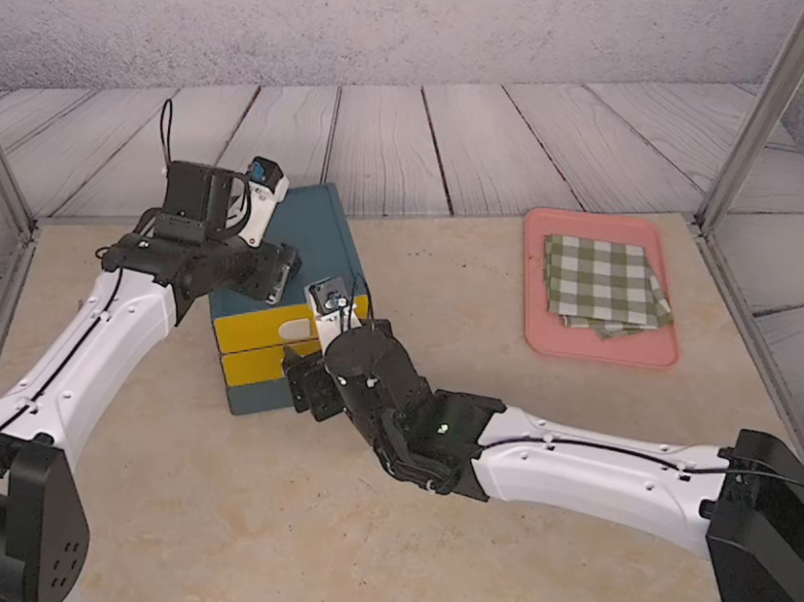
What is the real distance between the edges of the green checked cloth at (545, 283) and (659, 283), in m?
0.177
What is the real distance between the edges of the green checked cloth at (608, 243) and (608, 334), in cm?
16.5
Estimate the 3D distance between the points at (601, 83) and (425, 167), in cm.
29.4
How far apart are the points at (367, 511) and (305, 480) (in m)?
0.088
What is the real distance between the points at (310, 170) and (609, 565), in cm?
71.5
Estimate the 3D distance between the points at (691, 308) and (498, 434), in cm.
68.0
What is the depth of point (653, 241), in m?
1.194
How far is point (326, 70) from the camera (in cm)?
106.4
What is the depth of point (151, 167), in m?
1.194
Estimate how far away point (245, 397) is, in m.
0.959
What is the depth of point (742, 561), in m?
0.432
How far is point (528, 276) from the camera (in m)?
1.145
